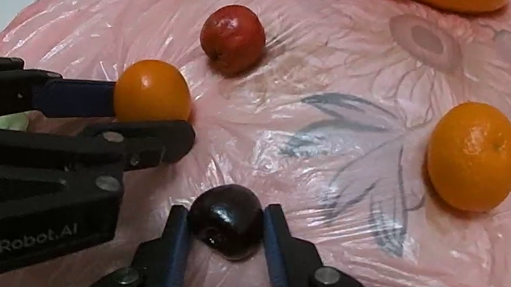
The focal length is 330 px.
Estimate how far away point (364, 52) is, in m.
0.16
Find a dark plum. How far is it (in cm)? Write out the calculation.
Location: (227, 222)
Opposite edges: (210, 248), (249, 189)
Span in the image = √((249 - 210)² + (248 - 189)²) = 71 px
True span ≈ 2.5 cm
Distance from the camera = focal length × true span / span in the image = 330 × 2.5 / 71 = 11.6 cm
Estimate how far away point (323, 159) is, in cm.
13.0
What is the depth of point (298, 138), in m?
0.14
